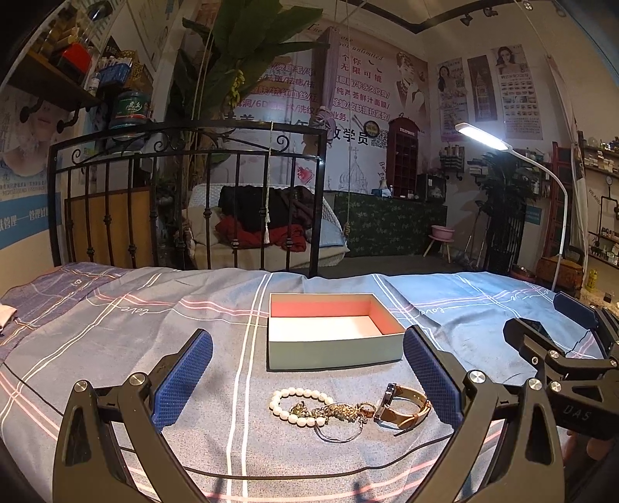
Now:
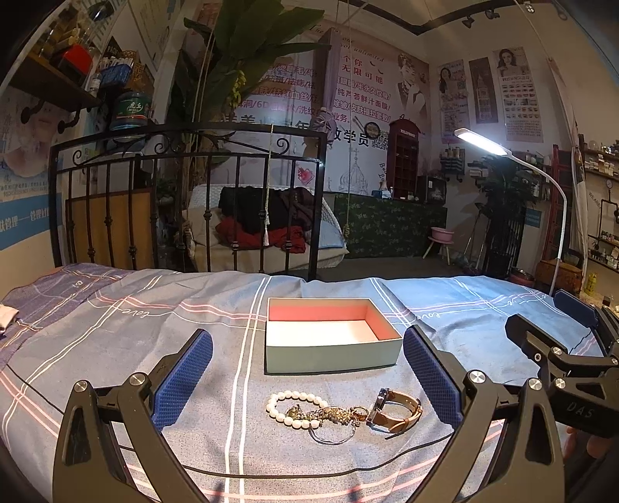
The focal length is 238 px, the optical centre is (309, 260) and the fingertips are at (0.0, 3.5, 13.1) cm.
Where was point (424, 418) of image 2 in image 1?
[433, 413]
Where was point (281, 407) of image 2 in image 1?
[284, 404]
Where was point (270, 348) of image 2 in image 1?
[273, 344]
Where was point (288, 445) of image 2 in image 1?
[293, 444]
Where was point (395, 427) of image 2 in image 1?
[405, 423]
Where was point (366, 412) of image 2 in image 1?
[373, 408]
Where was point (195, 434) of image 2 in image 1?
[195, 433]
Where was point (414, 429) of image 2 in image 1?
[424, 425]
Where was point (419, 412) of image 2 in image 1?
[428, 407]
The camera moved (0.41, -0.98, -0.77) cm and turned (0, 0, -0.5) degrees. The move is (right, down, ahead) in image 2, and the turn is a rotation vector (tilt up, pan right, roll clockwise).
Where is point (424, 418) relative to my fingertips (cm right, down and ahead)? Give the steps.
Same point in image 1: (433, 413)
Lens distortion: too large to triangulate
Estimated depth: about 20.4 cm
Right of the camera: about 13.2 cm
Down from the camera: about 17.9 cm
Offset = (right, down, depth) - fingertips = (13.2, 17.9, 20.4) - (0.0, 3.5, 13.1) = (13.2, 14.4, 7.3) cm
Between the fingers? no
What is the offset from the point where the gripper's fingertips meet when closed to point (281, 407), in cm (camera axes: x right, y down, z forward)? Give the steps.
Same point in image 1: (284, 404)
Lens distortion: too large to triangulate
Estimated depth: about 23.5 cm
Right of the camera: about -3.2 cm
Down from the camera: about 16.8 cm
Offset = (right, down, depth) - fingertips = (-3.2, 16.8, 23.5) - (0.0, 3.5, 13.1) = (-3.2, 13.3, 10.4) cm
Between the fingers? no
